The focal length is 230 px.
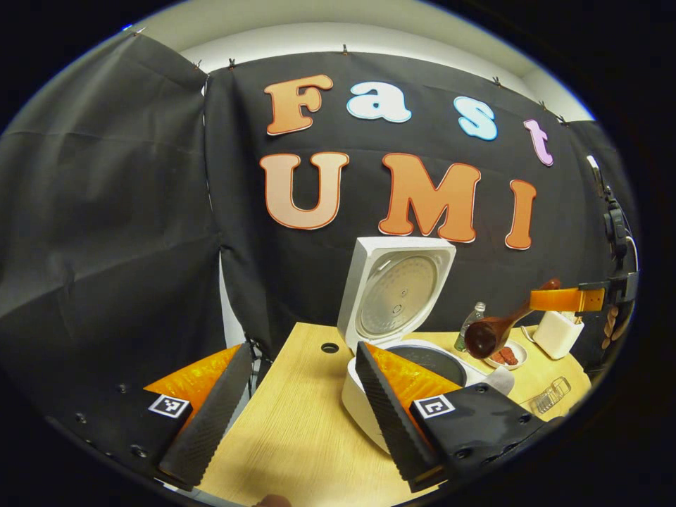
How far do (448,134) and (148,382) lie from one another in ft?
4.76

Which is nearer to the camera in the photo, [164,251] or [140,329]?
[140,329]

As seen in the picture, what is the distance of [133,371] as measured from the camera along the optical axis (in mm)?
364

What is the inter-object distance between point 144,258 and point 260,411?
1.893 ft

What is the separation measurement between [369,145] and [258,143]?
17.46 inches

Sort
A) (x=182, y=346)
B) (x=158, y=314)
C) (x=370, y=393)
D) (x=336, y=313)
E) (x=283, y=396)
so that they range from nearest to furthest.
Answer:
(x=370, y=393), (x=283, y=396), (x=158, y=314), (x=182, y=346), (x=336, y=313)

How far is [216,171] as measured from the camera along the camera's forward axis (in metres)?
0.81

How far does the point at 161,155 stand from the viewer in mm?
525

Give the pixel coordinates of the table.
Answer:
[301, 429]

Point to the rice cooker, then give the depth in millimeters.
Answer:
[396, 310], 420 millimeters

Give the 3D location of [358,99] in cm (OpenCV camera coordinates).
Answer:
(10.8, -66.1, 66.8)

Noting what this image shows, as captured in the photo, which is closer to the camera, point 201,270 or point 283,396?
point 283,396

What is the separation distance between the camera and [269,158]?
782mm

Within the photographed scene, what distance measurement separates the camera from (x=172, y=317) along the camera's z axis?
59.0 centimetres

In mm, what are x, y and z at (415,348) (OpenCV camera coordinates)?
(180, 235, 443)

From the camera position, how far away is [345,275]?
857 millimetres

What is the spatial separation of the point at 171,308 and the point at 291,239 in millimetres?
548

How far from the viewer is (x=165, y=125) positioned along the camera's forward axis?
507mm

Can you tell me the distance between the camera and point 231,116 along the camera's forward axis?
75.7 centimetres

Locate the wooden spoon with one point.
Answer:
(494, 331)
